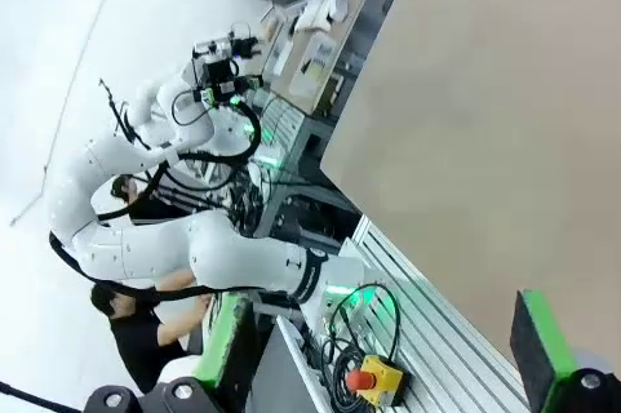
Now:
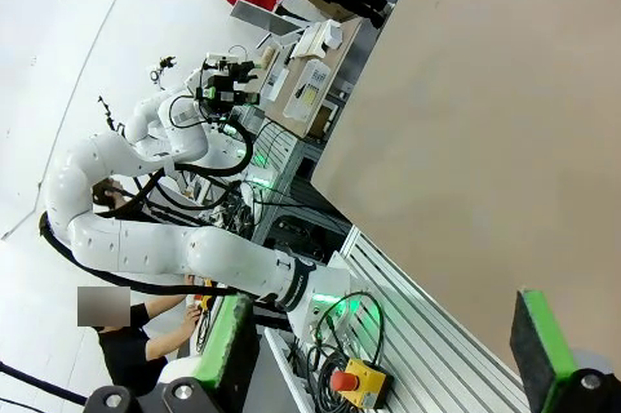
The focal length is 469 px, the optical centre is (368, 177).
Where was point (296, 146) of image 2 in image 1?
[303, 123]
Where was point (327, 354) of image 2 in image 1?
[341, 348]
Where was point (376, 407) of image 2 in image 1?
[393, 404]
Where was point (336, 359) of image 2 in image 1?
[350, 353]
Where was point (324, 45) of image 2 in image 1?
[329, 18]
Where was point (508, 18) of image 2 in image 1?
[527, 1]
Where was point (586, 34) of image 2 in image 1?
[616, 25]
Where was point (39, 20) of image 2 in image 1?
[37, 2]
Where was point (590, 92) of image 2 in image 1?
out of view
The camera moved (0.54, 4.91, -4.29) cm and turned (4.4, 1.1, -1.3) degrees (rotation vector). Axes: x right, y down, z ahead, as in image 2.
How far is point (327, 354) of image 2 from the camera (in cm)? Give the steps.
In image 1: (341, 348)
Lens distortion: too large to triangulate
Depth by eye ~ 102.2 cm
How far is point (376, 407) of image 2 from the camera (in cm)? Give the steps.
In image 1: (393, 404)
Lens distortion: too large to triangulate
Depth by eye ~ 83.1 cm
